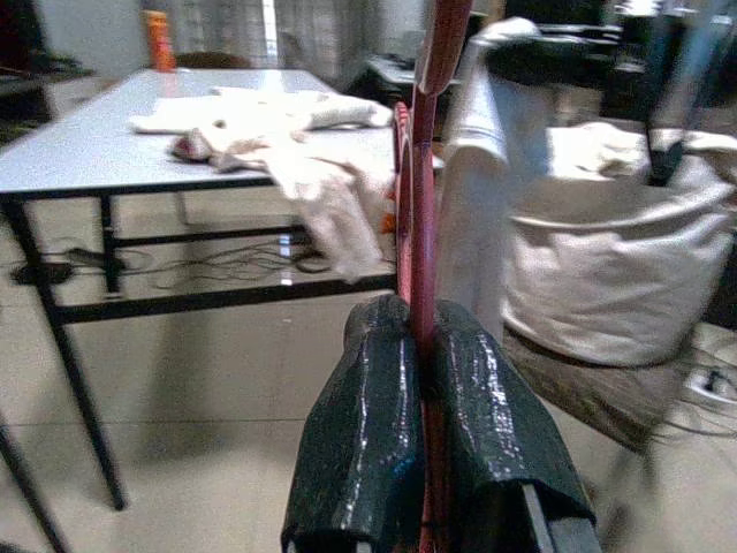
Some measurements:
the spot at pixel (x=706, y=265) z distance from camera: 62.6 cm
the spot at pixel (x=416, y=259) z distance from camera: 8.0 cm
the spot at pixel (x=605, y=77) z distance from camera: 27.0 cm
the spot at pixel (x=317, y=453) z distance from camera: 6.2 cm
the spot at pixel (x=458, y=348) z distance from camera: 7.3 cm
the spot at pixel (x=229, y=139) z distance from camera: 67.4 cm
